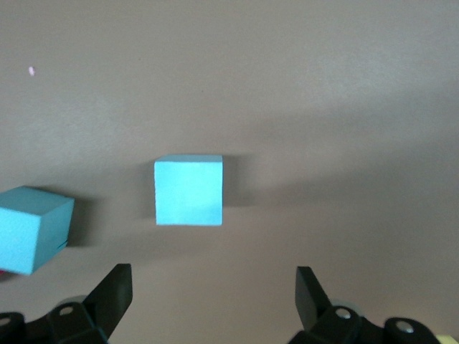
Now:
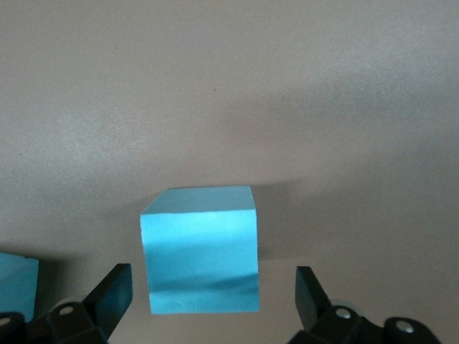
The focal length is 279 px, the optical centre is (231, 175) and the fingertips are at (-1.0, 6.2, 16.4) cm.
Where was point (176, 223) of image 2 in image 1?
[176, 168]
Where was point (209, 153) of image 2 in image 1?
[196, 132]
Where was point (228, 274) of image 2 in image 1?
[204, 201]
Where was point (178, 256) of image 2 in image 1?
[175, 189]
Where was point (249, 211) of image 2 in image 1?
[219, 163]
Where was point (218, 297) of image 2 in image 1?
[197, 214]
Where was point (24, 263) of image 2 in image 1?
[63, 201]
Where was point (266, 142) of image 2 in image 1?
[233, 128]
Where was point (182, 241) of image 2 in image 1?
[178, 179]
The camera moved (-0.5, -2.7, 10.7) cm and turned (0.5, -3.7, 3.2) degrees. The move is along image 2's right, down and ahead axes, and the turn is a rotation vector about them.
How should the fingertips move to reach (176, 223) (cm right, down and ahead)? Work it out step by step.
In image 1: (176, 168)
Lens distortion: small
Without the rotation = (176, 168) rotated by (-0.5, 3.7, -3.2) degrees = (194, 173)
Parallax in y = 173 − 223 = -50 px
Pixels from centre = 173 − 175 = -2 px
Depth = (focal length × move down − pixels from centre × move ahead) / parallax = (279 × (-2.7) − (-2) × 10.7) / (-50) = (-753.3 − (-21.4)) / (-50) = -731.9 / (-50) = 14.6 cm
Right of the camera = (x − centre x) × depth / focal length = (176 − 231) × 14.6 / 279 = -2.9 cm
Down from the camera = (y − centre y) × depth / focal length = (223 − 175) × 14.6 / 279 = 2.5 cm
Offset = (right, down, depth) − fingertips = (-2.9, 2.5, 14.6) − (-1.0, 6.2, 16.4) = (-1.9, -3.7, -1.8) cm
Between the fingers? no
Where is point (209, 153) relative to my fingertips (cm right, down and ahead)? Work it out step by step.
In image 1: (196, 132)
Lens distortion: small
Without the rotation = (196, 132) rotated by (-0.5, 3.7, -3.2) degrees = (212, 136)
Parallax in y = 136 − 153 = -17 px
Pixels from centre = 136 − 175 = -39 px
Depth = (focal length × move down − pixels from centre × move ahead) / parallax = (279 × (-2.7) − (-39) × 10.7) / (-17) = (-753.3 − (-417.3)) / (-17) = -336 / (-17) = 19.8 cm
Right of the camera = (x − centre x) × depth / focal length = (209 − 231) × 19.8 / 279 = -1.6 cm
Down from the camera = (y − centre y) × depth / focal length = (153 − 175) × 19.8 / 279 = -1.6 cm
Offset = (right, down, depth) − fingertips = (-1.6, -1.6, 19.8) − (-1.0, 6.2, 16.4) = (-0.6, -7.8, 3.4) cm
Between the fingers? no
